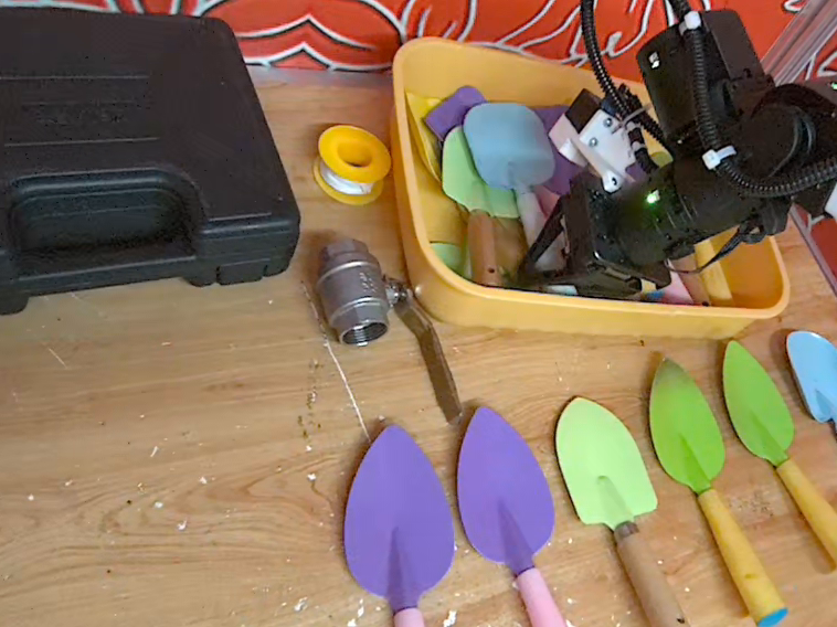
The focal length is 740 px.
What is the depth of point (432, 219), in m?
0.614
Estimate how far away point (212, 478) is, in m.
0.455
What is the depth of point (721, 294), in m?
0.679
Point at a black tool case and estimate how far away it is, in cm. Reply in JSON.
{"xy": [56, 144], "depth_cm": 44.8}
